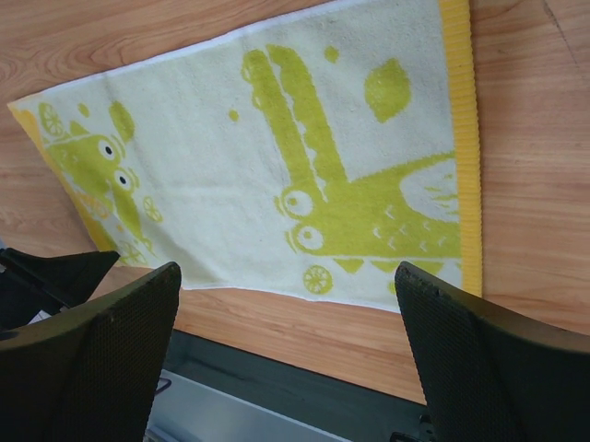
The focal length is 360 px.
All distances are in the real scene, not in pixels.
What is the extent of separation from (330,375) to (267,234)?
0.650 feet

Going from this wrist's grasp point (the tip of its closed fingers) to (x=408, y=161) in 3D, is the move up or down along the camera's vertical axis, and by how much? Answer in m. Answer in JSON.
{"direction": "up", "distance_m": 0.059}

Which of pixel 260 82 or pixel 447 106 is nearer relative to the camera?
pixel 447 106

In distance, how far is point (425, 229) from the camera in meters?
0.263

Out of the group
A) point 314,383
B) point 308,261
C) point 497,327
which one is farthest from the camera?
point 314,383

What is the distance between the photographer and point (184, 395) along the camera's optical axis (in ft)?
2.124

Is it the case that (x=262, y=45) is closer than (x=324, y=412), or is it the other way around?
(x=262, y=45)

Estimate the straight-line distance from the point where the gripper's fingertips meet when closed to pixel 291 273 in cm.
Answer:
20.8

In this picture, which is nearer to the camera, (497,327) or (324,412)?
(497,327)

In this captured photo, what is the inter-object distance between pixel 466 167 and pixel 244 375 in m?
0.416

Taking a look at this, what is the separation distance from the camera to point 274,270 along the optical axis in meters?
0.363

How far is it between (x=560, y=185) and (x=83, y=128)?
427 millimetres

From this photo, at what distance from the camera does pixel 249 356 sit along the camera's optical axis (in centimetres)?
47.5

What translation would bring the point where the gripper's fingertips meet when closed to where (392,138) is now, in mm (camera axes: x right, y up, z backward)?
(69, 74, -89)

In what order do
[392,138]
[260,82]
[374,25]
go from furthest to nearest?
[260,82]
[392,138]
[374,25]

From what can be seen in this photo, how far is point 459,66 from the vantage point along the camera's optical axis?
0.199 meters

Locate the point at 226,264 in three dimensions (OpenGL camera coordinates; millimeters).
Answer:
(-71, -50, -393)

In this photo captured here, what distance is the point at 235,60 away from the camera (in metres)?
0.259

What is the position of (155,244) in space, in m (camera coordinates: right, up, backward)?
(-0.167, -0.031, -0.439)

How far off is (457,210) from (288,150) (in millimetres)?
131

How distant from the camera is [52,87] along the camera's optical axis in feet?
1.214

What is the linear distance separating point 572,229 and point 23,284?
1.649 ft

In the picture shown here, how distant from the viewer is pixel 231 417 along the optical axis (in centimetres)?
60.7

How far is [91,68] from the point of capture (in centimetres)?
33.1

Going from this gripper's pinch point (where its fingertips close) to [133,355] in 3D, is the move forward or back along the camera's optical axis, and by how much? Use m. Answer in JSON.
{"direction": "back", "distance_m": 0.047}

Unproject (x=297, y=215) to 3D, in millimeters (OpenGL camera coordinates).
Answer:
(6, 4, -311)

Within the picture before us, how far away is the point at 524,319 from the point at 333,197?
0.207 meters
